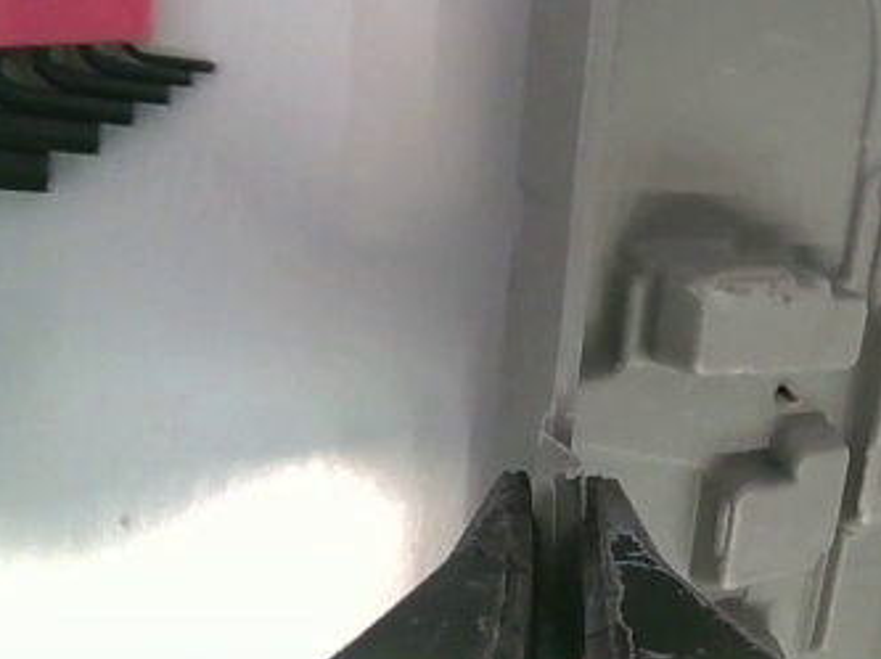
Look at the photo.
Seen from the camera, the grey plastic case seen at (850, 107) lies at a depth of 17 cm.
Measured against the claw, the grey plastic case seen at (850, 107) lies right.
